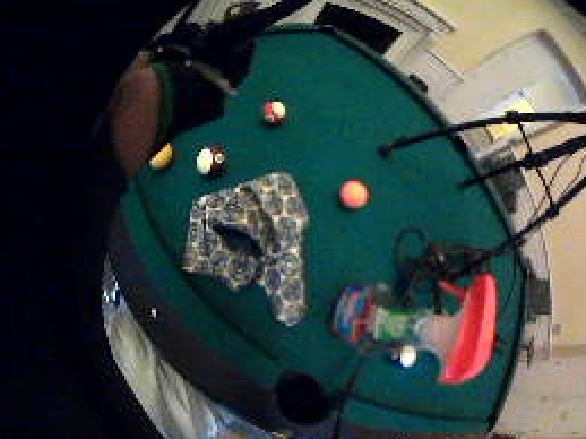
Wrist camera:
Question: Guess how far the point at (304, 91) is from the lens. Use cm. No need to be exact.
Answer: ~52 cm

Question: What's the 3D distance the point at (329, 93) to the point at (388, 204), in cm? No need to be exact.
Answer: ~43 cm

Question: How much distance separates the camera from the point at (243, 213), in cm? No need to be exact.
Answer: ~25 cm

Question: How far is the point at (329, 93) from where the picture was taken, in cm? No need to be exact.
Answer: ~53 cm

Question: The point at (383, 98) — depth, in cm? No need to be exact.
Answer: ~59 cm

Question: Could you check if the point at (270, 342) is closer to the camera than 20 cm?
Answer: no

